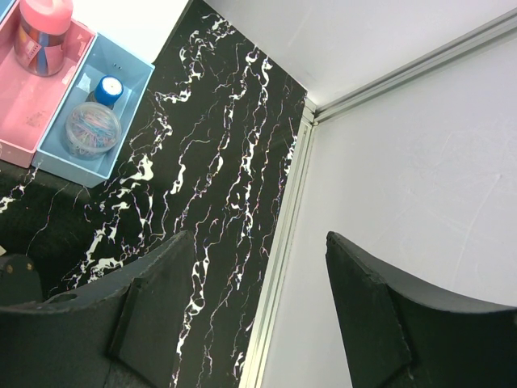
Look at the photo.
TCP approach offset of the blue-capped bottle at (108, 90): 26.3cm
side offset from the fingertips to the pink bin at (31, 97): 28.0cm left
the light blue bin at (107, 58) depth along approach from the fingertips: 32.3cm
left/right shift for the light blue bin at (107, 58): 20.0cm left
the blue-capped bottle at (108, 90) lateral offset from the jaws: 18.2cm left
